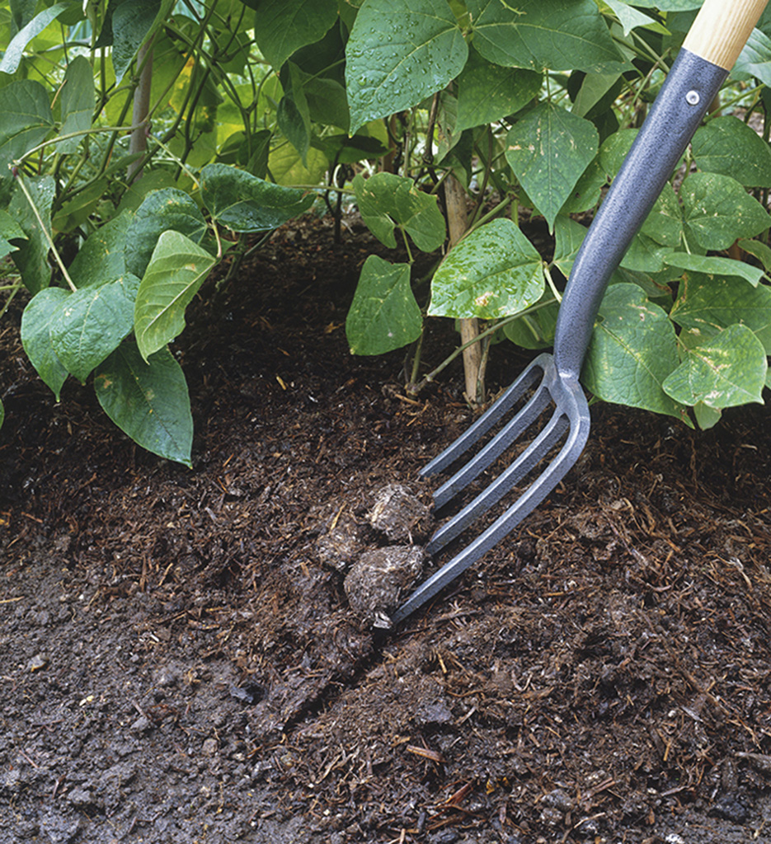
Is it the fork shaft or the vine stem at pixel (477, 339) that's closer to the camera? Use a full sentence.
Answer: Of the fork shaft and the vine stem at pixel (477, 339), the shallower in depth is the fork shaft.
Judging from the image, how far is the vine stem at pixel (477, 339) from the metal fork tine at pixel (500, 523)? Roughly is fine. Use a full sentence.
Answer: A straight line from the vine stem at pixel (477, 339) to the metal fork tine at pixel (500, 523) would be 17 centimetres long.
